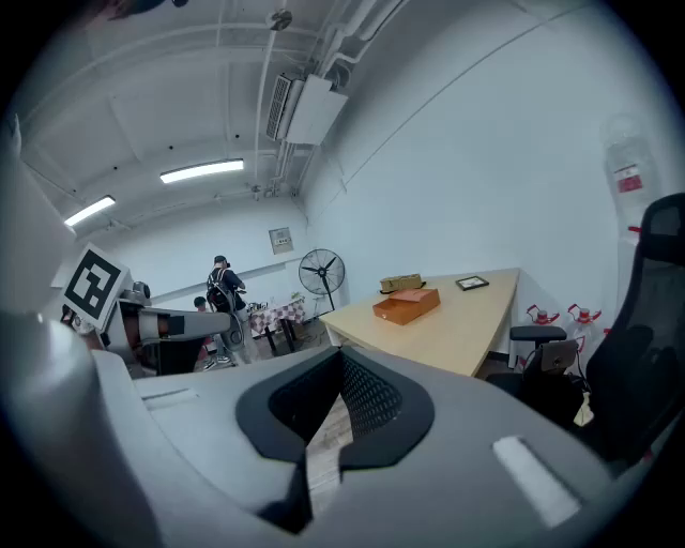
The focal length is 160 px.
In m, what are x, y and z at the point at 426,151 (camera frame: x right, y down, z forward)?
(0.645, -0.917, 1.024)

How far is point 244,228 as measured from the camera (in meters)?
3.057

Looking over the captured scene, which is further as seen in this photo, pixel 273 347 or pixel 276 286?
pixel 276 286

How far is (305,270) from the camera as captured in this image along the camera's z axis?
2.661 metres

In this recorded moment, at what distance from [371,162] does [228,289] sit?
2227 mm

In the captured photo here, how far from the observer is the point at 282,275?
335.6cm

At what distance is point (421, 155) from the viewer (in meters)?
1.076

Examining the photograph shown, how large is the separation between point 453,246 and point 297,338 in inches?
104.75

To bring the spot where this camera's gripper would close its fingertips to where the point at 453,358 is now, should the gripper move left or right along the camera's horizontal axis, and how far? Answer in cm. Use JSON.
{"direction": "right", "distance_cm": 30.4}

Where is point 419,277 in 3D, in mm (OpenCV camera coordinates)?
(541, 67, 1106)

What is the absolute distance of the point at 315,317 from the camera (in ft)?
11.516

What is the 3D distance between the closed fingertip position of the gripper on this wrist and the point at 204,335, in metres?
0.160

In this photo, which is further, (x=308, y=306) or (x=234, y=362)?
(x=308, y=306)

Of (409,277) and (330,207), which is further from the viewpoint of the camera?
(330,207)

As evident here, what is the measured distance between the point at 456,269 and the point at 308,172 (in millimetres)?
3027

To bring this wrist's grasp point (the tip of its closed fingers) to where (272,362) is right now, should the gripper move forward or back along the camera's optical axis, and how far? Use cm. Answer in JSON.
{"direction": "back", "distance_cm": 2.8}

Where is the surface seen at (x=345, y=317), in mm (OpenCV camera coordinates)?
(7, 313, 1010)

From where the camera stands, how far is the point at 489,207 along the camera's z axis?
2.589 ft

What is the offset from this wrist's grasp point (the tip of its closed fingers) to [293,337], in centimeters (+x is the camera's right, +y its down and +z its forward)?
(-86.3, 114.6, 250.1)

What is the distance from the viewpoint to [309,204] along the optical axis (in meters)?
3.250

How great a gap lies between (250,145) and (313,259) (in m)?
2.121

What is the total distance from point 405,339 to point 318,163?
2.908 m

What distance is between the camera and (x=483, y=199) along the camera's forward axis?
81.0 centimetres

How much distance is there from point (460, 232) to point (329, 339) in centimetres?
216.6

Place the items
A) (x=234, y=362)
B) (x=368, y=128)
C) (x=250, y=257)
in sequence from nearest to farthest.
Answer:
(x=368, y=128) < (x=234, y=362) < (x=250, y=257)

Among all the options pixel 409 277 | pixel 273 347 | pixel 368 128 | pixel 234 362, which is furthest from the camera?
pixel 273 347

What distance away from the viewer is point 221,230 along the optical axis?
9.272 feet
